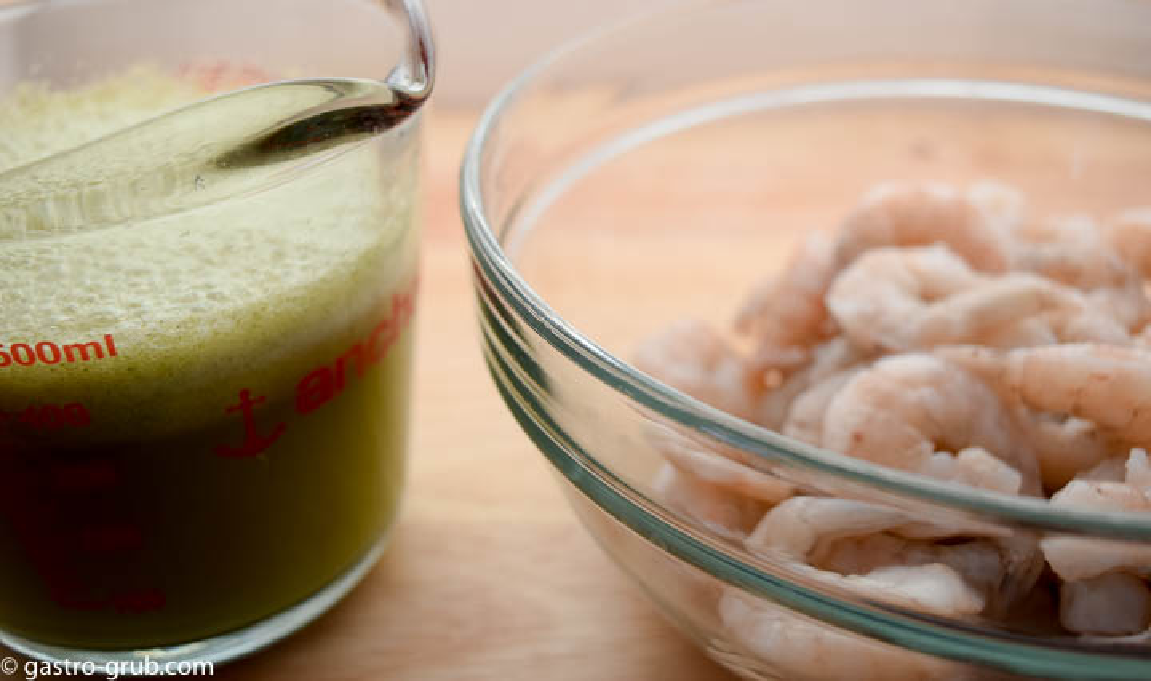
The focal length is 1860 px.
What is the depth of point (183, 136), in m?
0.367
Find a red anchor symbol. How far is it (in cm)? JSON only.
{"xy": [250, 430], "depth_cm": 41.1}
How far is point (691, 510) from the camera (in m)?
0.387
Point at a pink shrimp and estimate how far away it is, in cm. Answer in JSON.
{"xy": [955, 302], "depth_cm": 44.5}
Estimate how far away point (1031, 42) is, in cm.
54.7
